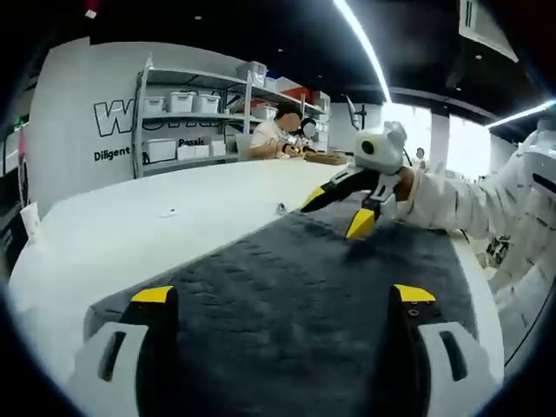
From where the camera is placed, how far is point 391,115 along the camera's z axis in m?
4.373

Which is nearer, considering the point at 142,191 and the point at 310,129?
the point at 142,191

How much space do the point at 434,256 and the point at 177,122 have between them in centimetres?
290.7

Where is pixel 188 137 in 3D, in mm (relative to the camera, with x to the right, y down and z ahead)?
(-1399, -1061, 2344)

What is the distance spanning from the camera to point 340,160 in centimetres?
137.9

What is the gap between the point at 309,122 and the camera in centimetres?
218.3

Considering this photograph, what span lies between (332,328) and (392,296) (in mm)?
57

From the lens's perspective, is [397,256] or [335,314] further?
[397,256]

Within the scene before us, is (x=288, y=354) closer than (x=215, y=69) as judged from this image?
Yes

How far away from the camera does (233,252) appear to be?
22.0cm

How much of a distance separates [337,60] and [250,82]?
6.775 ft

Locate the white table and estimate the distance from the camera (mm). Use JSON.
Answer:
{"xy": [156, 226], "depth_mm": 268}

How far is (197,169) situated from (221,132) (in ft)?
7.558

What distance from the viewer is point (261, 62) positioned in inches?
112.44

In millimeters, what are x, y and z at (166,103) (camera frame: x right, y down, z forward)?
(-1339, -1218, 1561)

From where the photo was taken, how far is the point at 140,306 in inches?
2.70

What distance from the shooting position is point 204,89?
2.253m

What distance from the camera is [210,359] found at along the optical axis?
0.286 ft
